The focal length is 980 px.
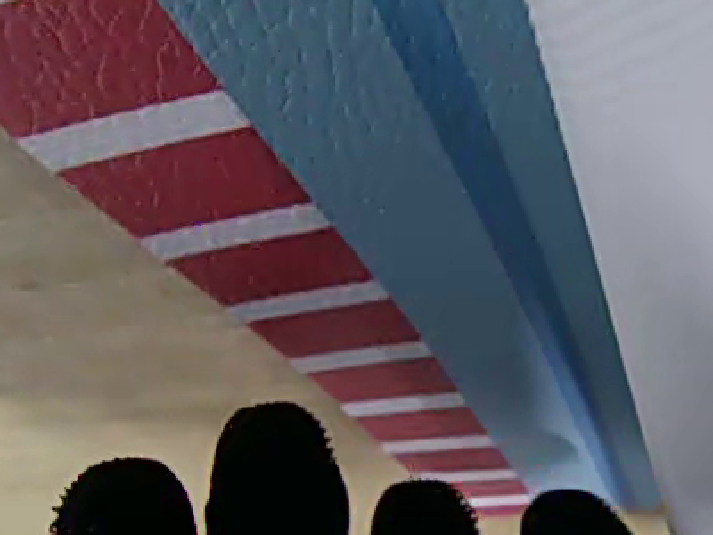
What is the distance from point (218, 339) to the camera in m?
0.156

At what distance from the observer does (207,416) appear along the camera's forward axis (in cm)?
18.6

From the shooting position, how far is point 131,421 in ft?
0.641

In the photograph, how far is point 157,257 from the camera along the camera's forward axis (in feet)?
0.452

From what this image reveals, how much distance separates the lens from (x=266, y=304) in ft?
0.462

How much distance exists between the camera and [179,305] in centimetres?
14.9

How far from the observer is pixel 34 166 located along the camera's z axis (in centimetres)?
12.6
